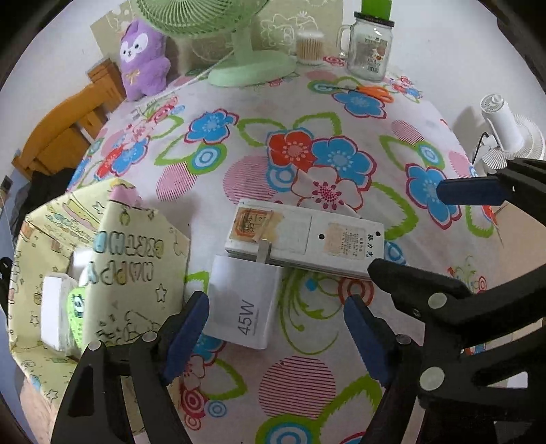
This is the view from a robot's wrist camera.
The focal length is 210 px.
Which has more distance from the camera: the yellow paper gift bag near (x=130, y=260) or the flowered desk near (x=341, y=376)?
the flowered desk
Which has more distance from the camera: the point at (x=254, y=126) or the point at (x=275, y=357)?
the point at (x=254, y=126)
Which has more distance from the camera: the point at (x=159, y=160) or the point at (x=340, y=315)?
the point at (x=159, y=160)
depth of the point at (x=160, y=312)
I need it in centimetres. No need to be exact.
12 centimetres
